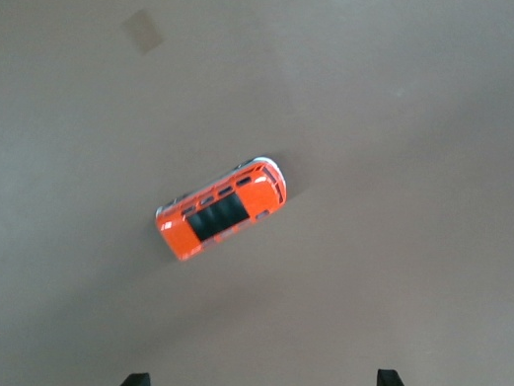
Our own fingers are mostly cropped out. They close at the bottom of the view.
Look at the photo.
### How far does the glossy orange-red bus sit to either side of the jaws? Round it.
The lateral shift required before the jaws line up with the glossy orange-red bus is 3 inches to the left.

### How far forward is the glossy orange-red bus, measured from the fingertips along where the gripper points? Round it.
The approach-axis offset between the TCP and the glossy orange-red bus is 7 inches.

